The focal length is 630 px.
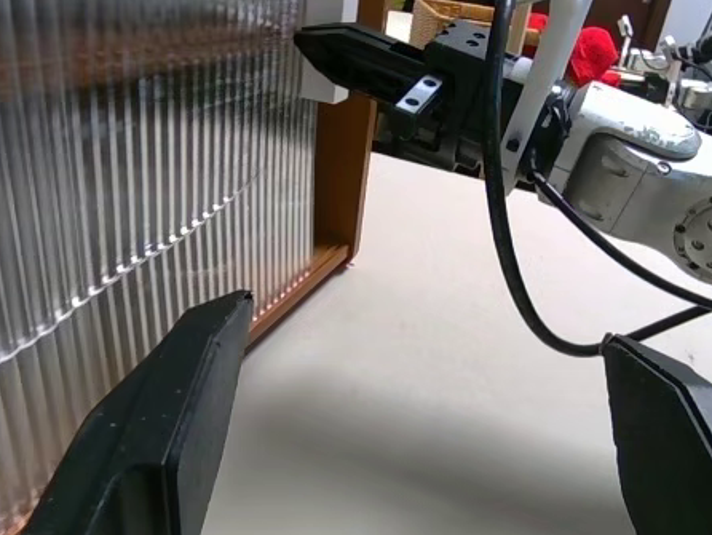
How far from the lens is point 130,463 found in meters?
0.07

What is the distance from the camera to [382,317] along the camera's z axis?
434mm

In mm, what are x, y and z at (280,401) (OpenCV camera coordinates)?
(-41, 74, 346)

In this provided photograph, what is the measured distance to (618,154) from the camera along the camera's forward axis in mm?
252

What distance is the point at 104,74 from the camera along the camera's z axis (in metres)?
0.21

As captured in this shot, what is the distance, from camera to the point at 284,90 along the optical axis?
0.31 metres

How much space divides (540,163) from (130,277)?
173mm

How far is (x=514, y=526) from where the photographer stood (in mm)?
284

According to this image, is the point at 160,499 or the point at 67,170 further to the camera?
the point at 67,170

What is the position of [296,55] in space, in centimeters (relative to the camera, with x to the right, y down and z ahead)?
(-2.9, -10.3, 30.9)

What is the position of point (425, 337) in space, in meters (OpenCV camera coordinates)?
(0.046, 0.046, 0.412)

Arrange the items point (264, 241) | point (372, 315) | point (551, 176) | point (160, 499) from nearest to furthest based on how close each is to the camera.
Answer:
point (160, 499)
point (551, 176)
point (264, 241)
point (372, 315)

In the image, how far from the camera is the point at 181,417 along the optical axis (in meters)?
0.07

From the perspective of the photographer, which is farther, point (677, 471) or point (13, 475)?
point (13, 475)

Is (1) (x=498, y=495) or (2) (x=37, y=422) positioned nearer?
(2) (x=37, y=422)

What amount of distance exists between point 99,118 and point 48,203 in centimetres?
3.2

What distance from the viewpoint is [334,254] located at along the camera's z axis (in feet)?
1.51

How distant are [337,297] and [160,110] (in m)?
0.24

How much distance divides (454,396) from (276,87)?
0.20 metres

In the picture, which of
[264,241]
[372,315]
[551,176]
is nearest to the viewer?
[551,176]

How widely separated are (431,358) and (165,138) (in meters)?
0.22

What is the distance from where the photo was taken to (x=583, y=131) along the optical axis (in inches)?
10.07

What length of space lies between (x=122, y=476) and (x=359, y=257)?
0.45 metres
